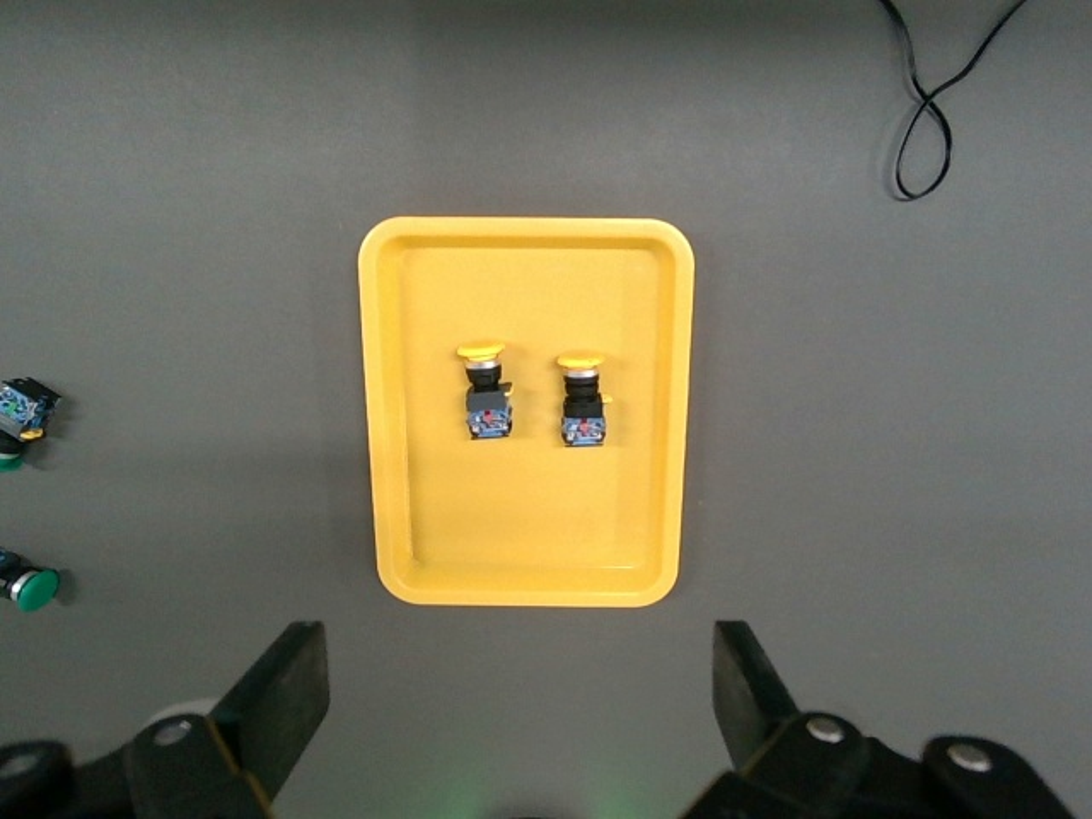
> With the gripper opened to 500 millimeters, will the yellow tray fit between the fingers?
yes
